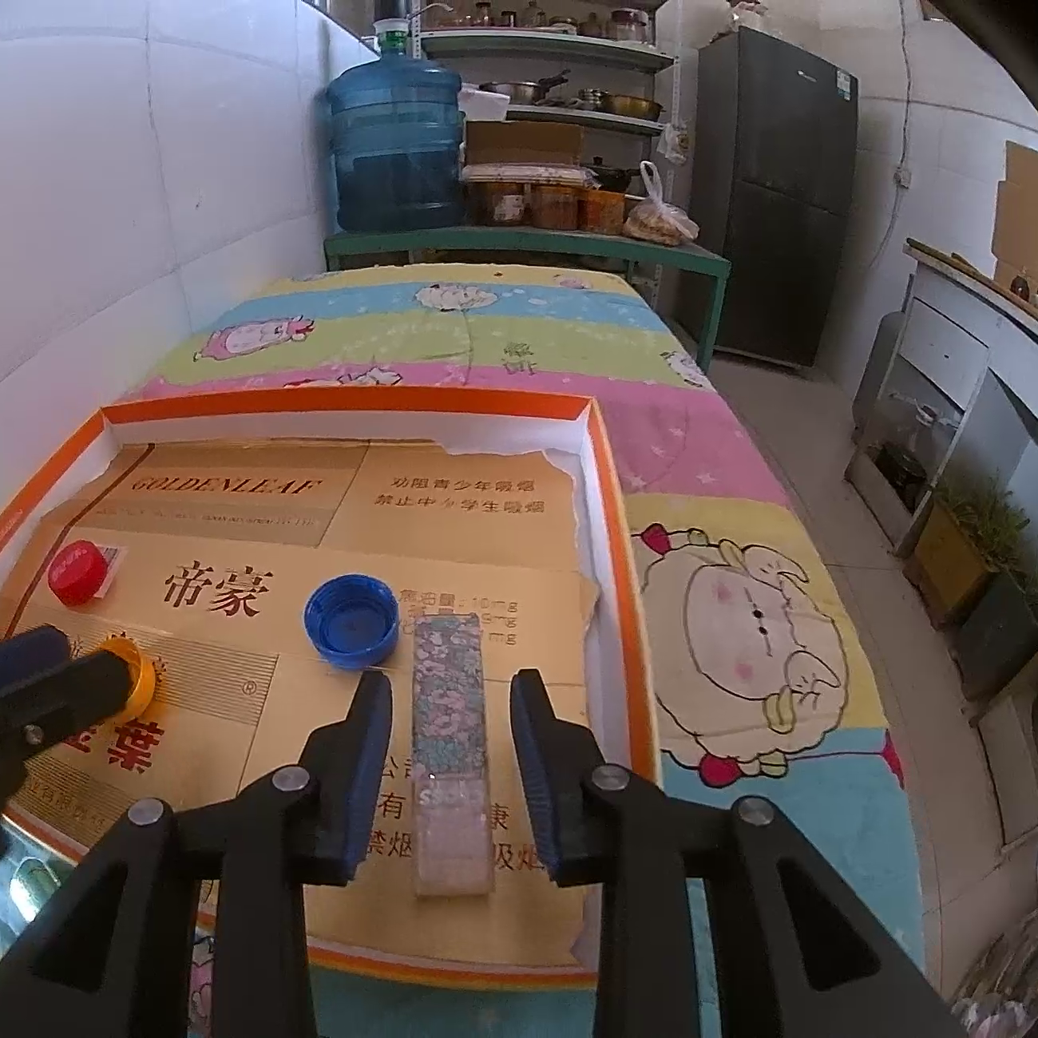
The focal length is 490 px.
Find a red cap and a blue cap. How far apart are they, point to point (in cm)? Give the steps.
Red cap: at (76, 574), depth ≈ 16.6 cm
Blue cap: at (350, 614), depth ≈ 16.3 cm
Offset across the image ≈ 12.9 cm
Depth offset = 16.6 - 16.3 = 0.3 cm
Straight-line distance = sqrt(offset across the image^2 + depth offset^2) = sqrt(12.9^2 + 0.3^2) = 12.9 cm
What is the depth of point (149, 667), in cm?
14.4
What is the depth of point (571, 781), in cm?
7.8
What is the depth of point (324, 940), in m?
0.10
